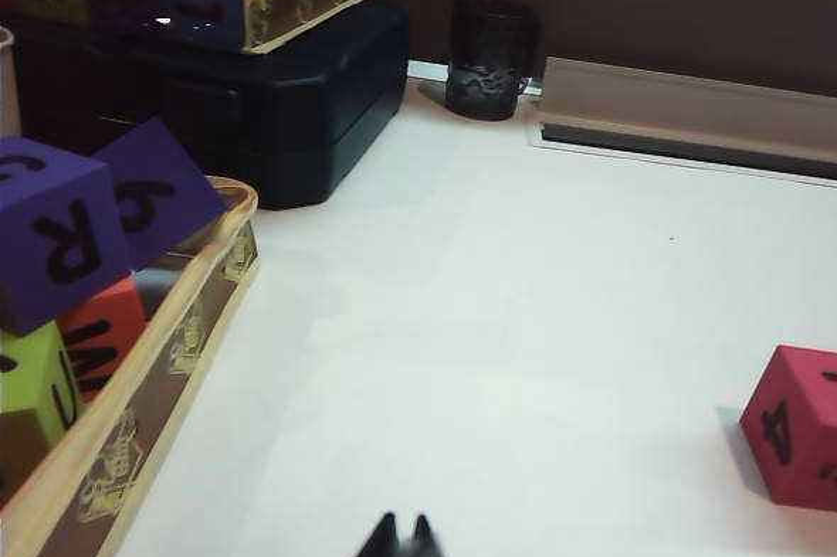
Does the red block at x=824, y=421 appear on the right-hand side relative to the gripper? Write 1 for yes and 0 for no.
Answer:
1
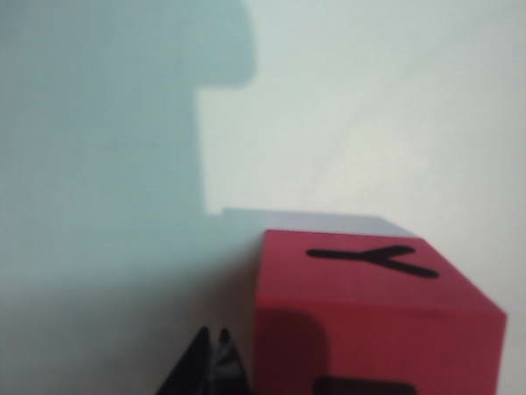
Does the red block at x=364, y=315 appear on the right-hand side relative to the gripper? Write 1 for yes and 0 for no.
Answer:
1
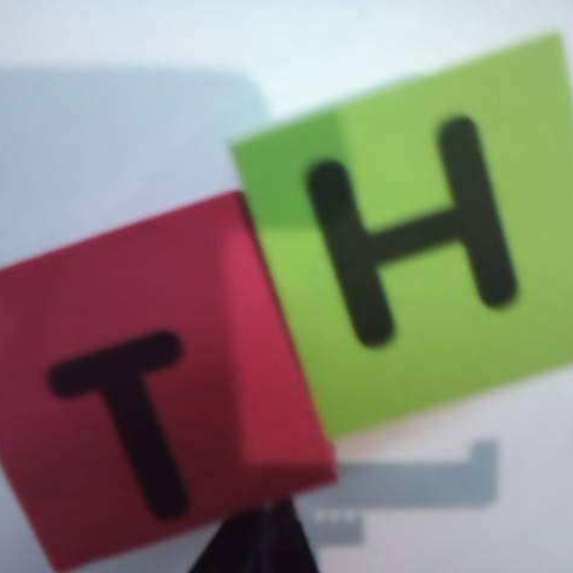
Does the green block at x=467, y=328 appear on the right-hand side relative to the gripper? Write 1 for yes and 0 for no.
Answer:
1
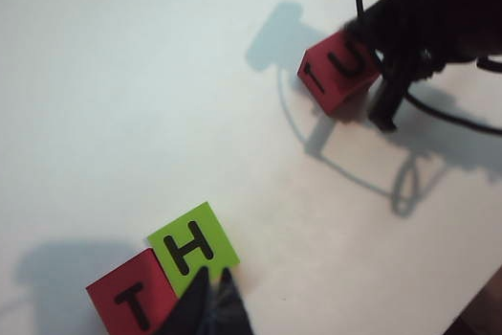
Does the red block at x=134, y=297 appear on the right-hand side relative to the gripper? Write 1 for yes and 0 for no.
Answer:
0
